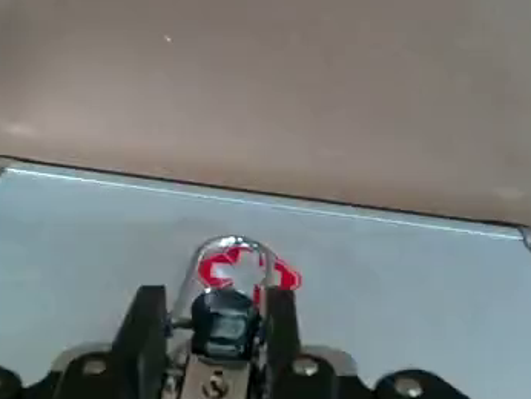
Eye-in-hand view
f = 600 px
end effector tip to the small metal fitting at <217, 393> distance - 2.3 centimeters
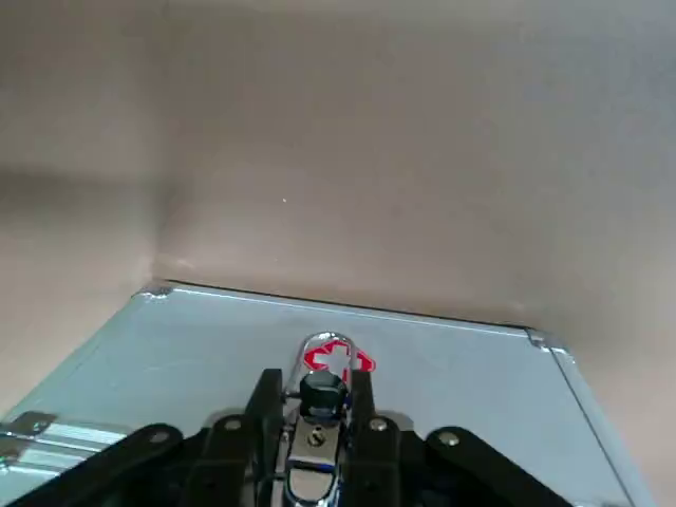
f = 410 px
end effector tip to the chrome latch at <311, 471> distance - 3.2 centimeters
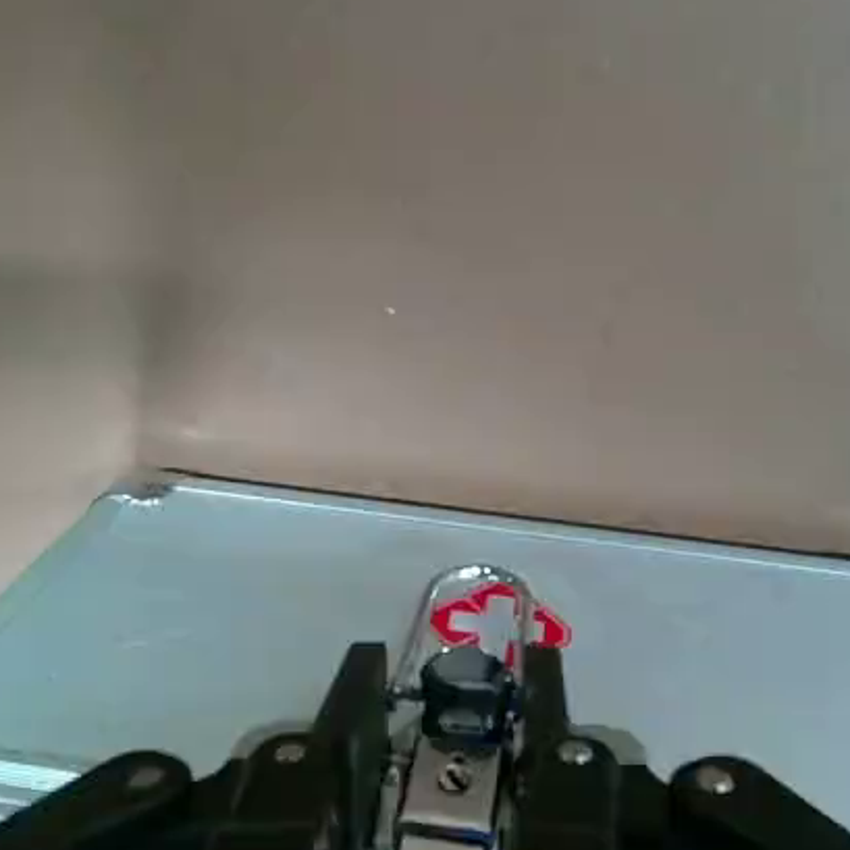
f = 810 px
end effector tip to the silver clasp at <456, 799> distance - 2.5 centimeters
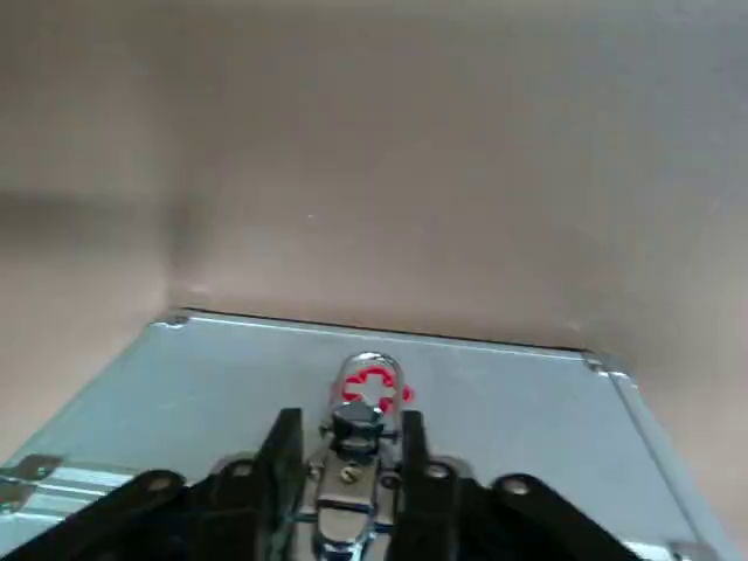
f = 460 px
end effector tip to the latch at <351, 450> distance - 0.9 centimeters
